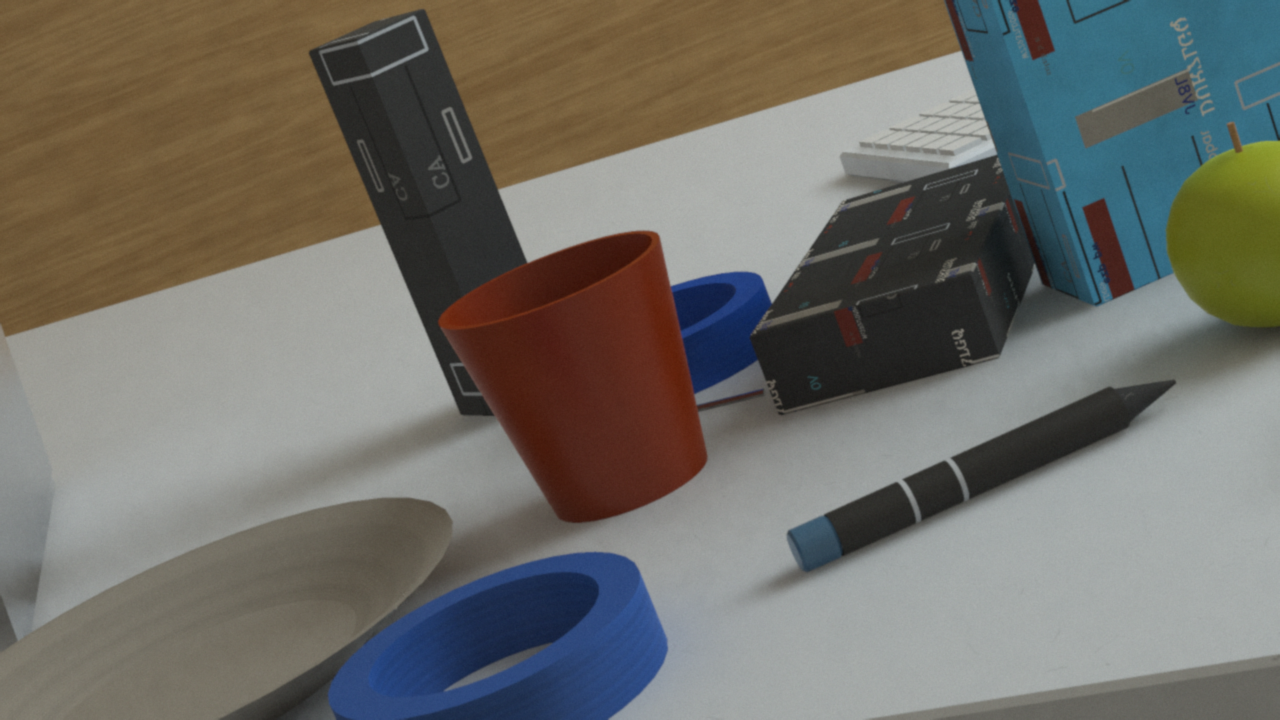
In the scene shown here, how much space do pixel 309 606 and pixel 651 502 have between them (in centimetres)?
13.6

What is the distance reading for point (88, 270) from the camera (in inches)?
145.17

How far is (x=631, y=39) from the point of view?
3712 mm

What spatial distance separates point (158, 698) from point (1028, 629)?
349mm

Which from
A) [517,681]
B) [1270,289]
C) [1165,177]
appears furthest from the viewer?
[1165,177]

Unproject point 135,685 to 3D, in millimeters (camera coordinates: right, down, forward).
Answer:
(-187, 120, 847)

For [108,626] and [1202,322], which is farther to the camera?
[108,626]

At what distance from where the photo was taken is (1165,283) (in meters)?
0.854

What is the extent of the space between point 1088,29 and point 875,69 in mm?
2965

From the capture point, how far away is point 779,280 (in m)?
1.075

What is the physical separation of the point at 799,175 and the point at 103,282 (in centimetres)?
259.6

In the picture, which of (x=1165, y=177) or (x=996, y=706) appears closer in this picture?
(x=996, y=706)

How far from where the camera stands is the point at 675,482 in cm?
83.9

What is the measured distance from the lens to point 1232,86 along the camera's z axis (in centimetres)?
85.2

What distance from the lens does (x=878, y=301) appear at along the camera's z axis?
84.9cm

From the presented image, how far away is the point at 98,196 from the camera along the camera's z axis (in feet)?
12.020

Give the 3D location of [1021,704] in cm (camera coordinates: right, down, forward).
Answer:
(9.7, 8.7, 58.1)
